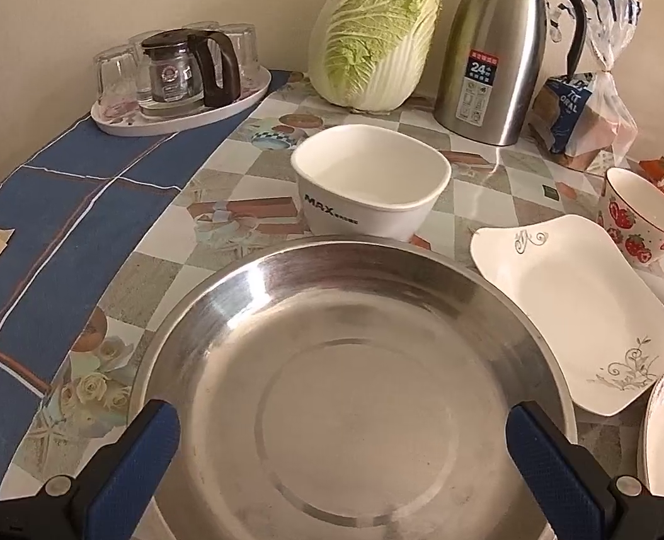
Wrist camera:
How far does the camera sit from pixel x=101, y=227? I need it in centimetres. I'd estimate 29.8 cm.
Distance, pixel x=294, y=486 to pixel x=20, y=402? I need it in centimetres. Approximately 18.9 cm.
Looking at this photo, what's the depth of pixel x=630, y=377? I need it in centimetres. Depth: 20.6 cm.
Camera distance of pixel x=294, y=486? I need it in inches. The depth is 6.8 in.
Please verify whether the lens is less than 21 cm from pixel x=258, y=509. yes
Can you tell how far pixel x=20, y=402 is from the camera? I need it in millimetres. Somewhere near 182 mm.
